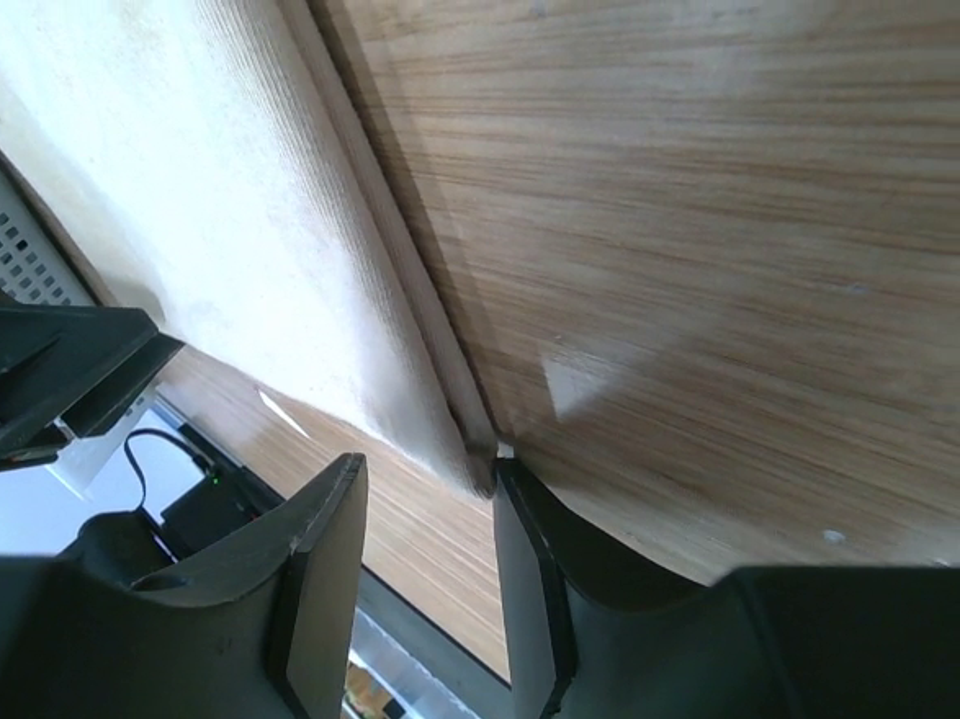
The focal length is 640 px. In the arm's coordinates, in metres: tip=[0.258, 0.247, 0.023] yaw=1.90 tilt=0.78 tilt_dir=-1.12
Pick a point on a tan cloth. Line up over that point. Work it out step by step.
Tan cloth: pixel (187, 134)
Going straight down, the gripper lands at: (431, 464)
Offset right in the picture ~ -0.071 m
Offset up in the picture ~ 0.053 m
Picture right, in the arm's axes = (cos(yaw), sin(yaw)) = (cos(1.90), sin(1.90)) = (-0.323, 0.946)
Picture up, in the arm's axes = (-sin(yaw), cos(yaw)) = (-0.946, -0.323)
Move = offset right * picture right + offset up * picture up = -0.071 * (-0.323, 0.946) + 0.053 * (-0.946, -0.323) = (-0.027, -0.084) m
Goal = tip + move = (0.258, 0.247) + (-0.027, -0.084) = (0.231, 0.163) m
Length of the move = sqrt((-0.027)**2 + (-0.084)**2) = 0.088 m
Lined up already (within 0.02 m)? 0.088 >= 0.02, so no
